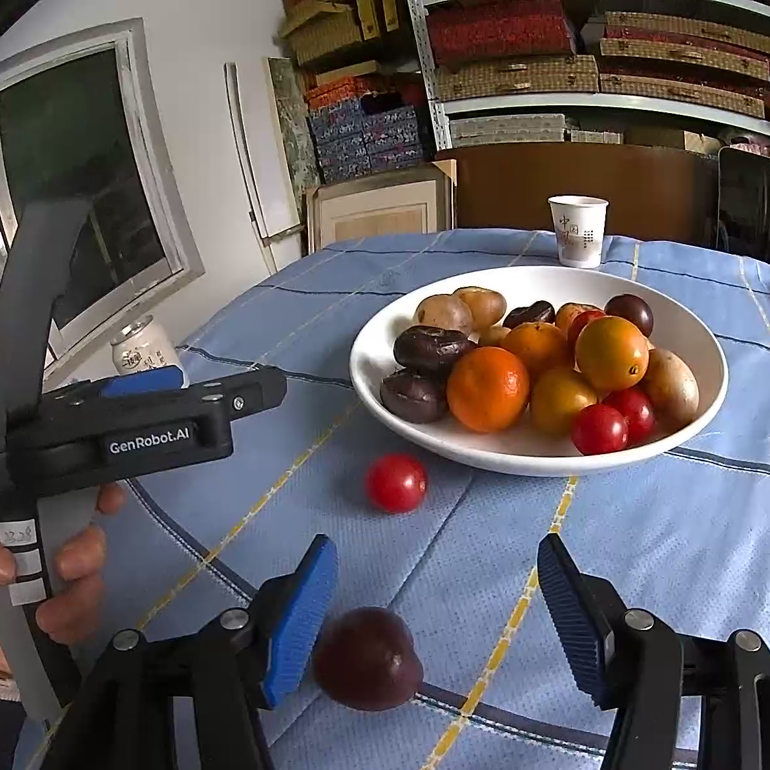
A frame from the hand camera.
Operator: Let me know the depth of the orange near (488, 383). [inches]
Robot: Close to 7.9 inches.
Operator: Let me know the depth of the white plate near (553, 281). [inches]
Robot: Close to 13.3 inches.
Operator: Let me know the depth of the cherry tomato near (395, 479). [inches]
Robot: Close to 7.4 inches.
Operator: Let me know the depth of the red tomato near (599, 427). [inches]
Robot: Close to 6.7 inches.
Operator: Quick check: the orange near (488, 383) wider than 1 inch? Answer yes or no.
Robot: yes
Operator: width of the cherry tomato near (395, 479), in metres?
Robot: Somewhere near 0.031 metres.
